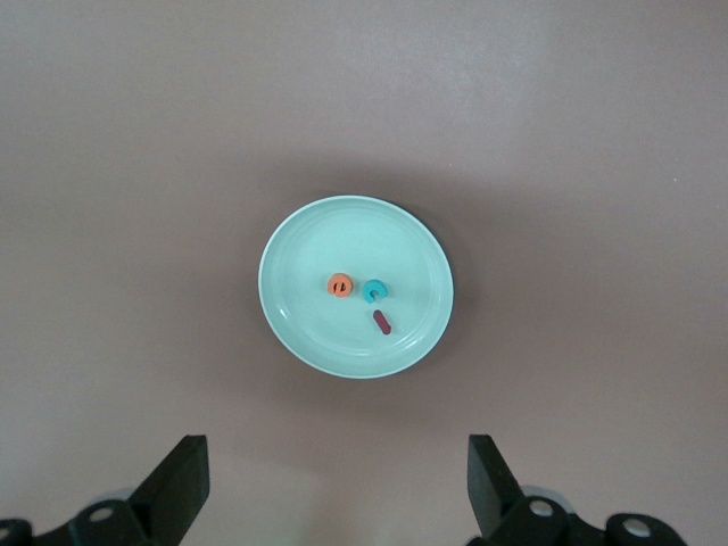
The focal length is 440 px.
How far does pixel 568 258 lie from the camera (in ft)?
1.41

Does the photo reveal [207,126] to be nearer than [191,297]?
Yes

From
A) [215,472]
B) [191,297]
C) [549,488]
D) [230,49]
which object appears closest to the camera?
[230,49]

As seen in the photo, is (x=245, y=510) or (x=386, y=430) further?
(x=245, y=510)

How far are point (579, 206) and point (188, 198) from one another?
0.39m

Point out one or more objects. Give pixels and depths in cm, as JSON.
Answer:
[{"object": "green plate", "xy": [317, 320], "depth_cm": 47.6}]

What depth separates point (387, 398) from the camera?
1.665 feet

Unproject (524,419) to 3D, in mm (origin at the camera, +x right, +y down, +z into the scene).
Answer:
(178, 159, 495)

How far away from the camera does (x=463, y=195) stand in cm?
42.0

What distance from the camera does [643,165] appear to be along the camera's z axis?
39.2 cm

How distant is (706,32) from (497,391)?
1.226 feet

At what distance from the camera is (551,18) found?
1.188 feet

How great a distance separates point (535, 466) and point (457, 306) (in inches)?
8.92

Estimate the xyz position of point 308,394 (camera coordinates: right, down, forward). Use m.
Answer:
(-0.069, 0.137, 0.518)

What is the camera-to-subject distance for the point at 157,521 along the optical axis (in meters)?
0.12

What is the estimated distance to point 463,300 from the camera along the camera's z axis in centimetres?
45.6

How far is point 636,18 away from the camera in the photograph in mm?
356

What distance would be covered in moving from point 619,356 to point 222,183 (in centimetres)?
44.6
